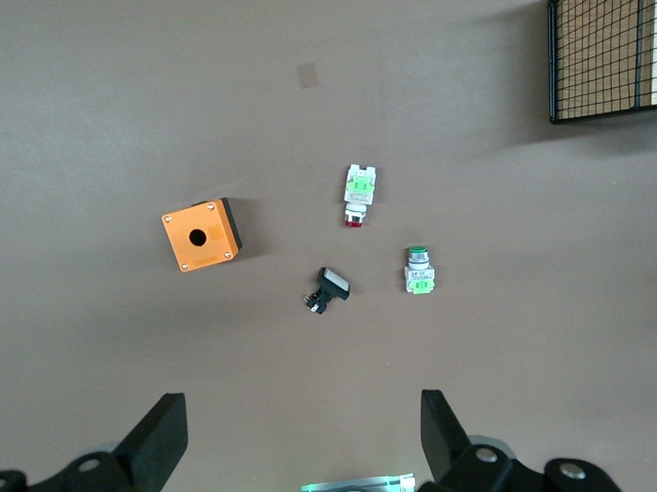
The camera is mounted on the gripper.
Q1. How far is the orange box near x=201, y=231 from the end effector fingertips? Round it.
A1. about 15 inches

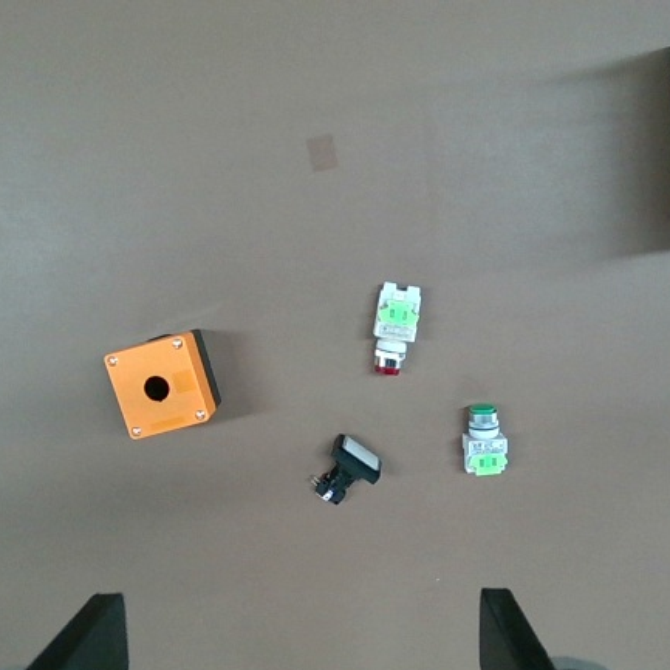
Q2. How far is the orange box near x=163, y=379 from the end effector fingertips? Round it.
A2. about 15 inches

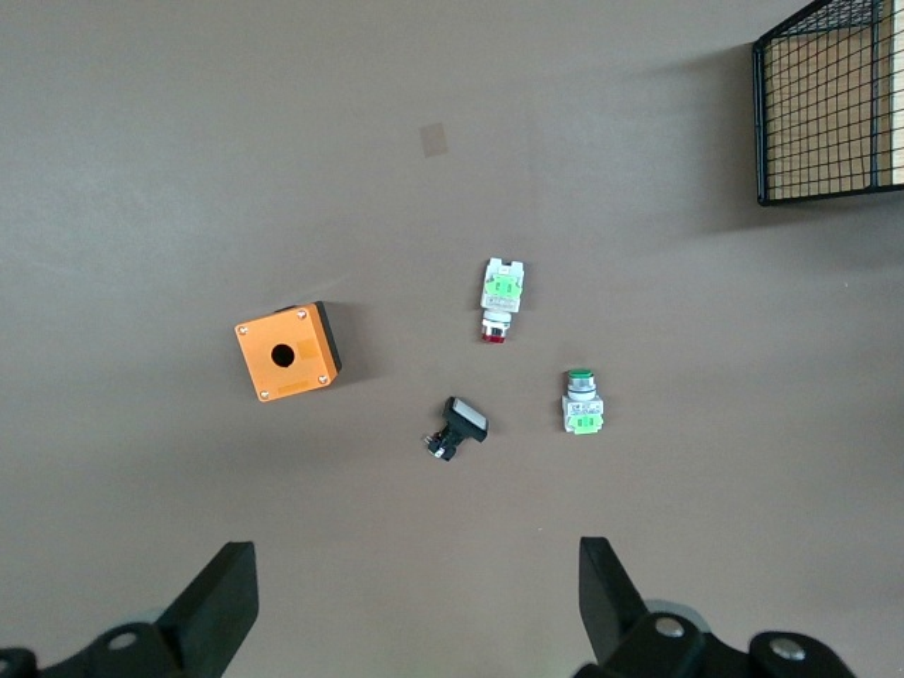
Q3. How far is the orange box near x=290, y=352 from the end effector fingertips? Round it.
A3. about 15 inches

